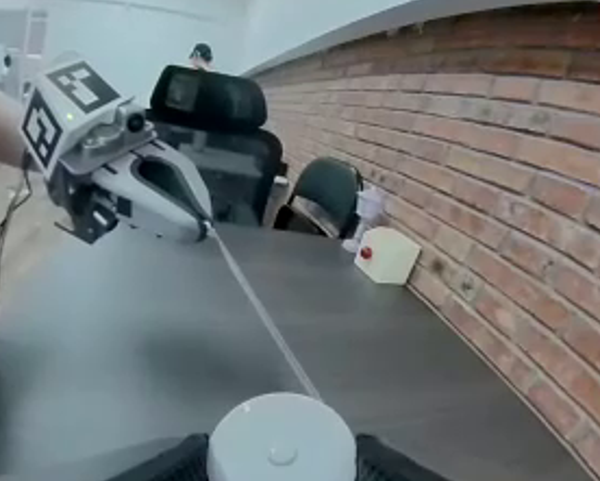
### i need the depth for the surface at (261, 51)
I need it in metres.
2.34m

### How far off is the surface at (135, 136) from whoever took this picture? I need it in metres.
0.29m

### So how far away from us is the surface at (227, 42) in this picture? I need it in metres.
3.53m

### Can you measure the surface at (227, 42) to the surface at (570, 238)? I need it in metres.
4.05m

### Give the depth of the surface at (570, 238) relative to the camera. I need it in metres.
0.46m

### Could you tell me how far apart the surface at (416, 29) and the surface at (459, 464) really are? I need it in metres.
1.08m

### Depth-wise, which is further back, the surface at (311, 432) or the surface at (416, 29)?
The surface at (416, 29)

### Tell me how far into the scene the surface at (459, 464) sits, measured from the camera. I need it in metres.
0.33m

